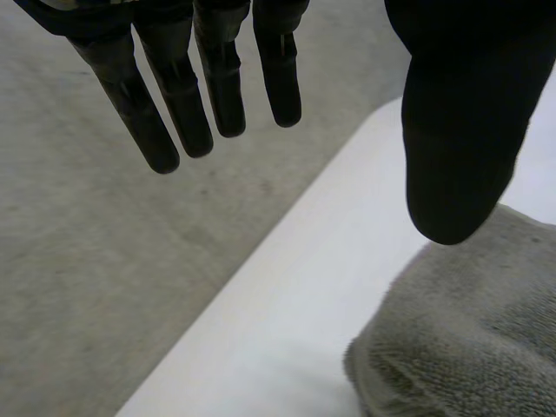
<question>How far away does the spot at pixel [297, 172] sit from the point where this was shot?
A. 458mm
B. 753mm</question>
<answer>B. 753mm</answer>
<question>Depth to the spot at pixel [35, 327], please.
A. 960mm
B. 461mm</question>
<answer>B. 461mm</answer>
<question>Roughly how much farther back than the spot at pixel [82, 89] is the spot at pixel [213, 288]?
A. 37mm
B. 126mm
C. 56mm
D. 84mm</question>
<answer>B. 126mm</answer>
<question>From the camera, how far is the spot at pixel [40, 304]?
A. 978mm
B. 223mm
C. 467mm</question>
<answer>C. 467mm</answer>
